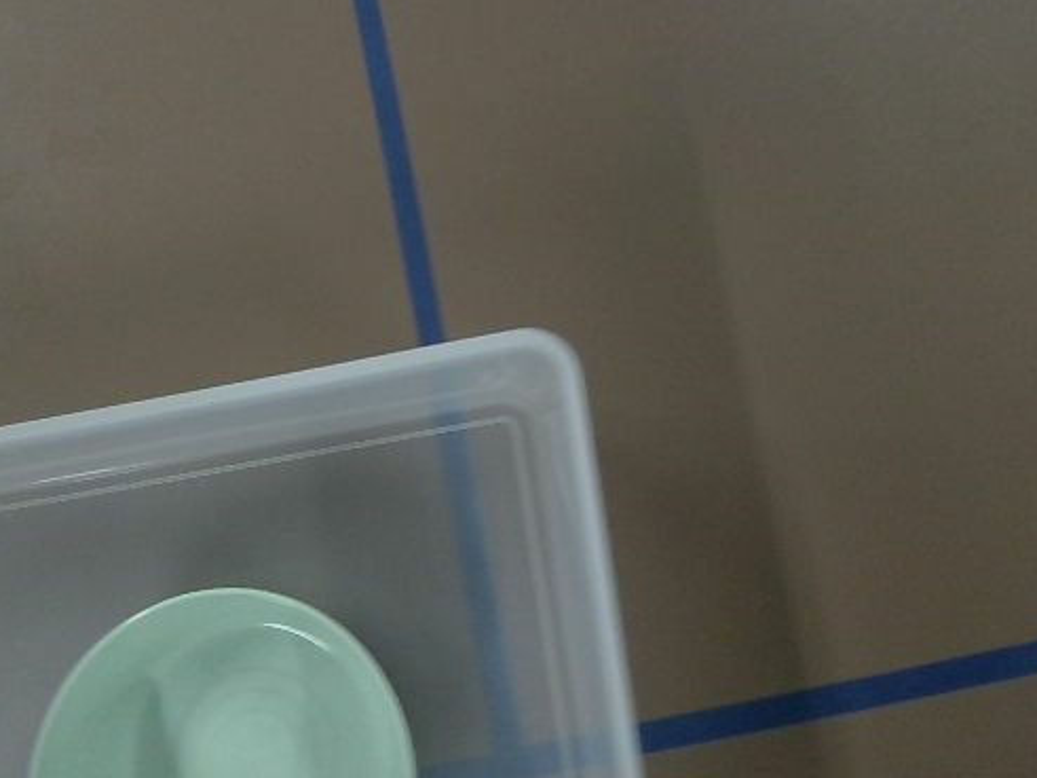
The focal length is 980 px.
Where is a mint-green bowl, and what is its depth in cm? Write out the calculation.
Location: (227, 681)
Edges: (66, 682), (387, 682)
Size in the image = 387 − 66 = 321 px
True size ≈ 11.6 cm
Distance = focal length × true size ÷ size in the image = 980 × 11.6 ÷ 321 = 35.4 cm
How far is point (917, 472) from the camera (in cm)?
38.4
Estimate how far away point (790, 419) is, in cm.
39.0
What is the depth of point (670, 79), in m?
0.42
